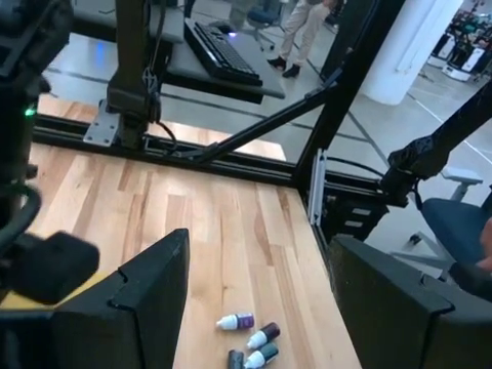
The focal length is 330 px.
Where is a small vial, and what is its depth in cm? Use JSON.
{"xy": [267, 333], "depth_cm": 41.8}
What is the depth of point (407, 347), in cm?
6.7
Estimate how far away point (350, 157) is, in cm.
283.7
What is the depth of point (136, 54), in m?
0.501
